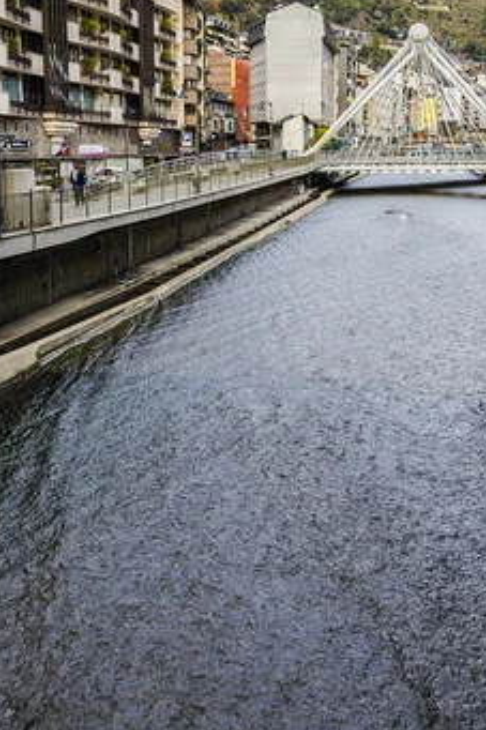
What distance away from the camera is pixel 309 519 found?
14.1 m

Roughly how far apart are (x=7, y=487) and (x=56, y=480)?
2.76ft

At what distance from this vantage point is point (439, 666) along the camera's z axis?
10388 mm

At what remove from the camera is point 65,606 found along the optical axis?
1189 cm

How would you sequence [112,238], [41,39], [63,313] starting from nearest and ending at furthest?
[63,313]
[112,238]
[41,39]

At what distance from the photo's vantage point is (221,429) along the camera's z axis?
18.1 m

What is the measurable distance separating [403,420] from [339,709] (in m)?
9.37

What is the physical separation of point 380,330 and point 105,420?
11421 mm

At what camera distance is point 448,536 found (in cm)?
1342

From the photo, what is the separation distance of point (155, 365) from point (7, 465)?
6947 mm

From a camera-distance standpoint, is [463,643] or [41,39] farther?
[41,39]

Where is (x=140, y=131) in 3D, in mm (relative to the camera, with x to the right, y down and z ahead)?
(-7938, -18014, 66220)

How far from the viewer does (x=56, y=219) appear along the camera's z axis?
79.0ft

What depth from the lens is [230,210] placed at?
53601mm

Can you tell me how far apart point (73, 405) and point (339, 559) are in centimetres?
849

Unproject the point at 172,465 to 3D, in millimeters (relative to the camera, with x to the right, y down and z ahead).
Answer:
(-1282, 1823, 16379)

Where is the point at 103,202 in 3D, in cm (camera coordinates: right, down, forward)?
(-443, -520, 2765)

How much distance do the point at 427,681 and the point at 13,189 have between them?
16.5 m

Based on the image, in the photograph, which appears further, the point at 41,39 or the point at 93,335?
the point at 41,39

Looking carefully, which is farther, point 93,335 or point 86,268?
point 86,268

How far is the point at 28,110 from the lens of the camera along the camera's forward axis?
4806 cm

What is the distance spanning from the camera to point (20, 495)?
15141mm

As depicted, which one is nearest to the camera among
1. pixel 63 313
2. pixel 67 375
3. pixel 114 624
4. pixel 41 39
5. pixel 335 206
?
pixel 114 624
